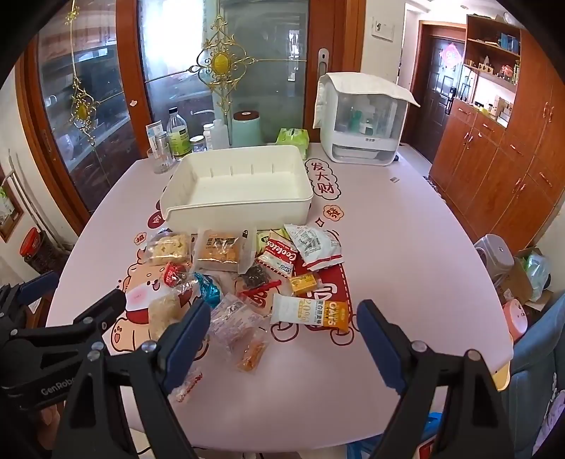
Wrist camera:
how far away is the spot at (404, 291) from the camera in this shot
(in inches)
about 14.2 in
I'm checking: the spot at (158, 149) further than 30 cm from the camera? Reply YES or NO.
YES
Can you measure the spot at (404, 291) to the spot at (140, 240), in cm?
about 58.5 cm
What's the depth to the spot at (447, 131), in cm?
about 147.0 cm
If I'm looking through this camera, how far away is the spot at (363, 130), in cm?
about 56.3 cm
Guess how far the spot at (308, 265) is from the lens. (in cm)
about 35.3 cm
